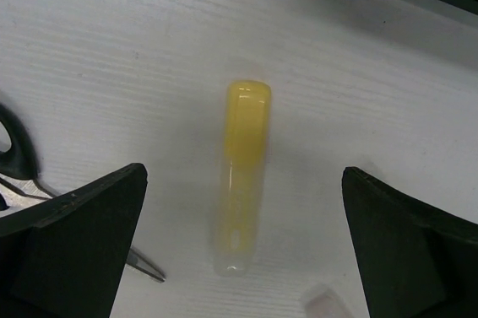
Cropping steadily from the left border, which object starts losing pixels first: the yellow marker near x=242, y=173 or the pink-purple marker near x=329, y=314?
the yellow marker

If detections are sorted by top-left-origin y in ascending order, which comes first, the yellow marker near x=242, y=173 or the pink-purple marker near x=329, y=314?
the yellow marker

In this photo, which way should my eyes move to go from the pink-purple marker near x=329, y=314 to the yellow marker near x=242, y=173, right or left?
left

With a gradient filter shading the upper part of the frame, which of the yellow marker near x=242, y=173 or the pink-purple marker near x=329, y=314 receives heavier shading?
the yellow marker

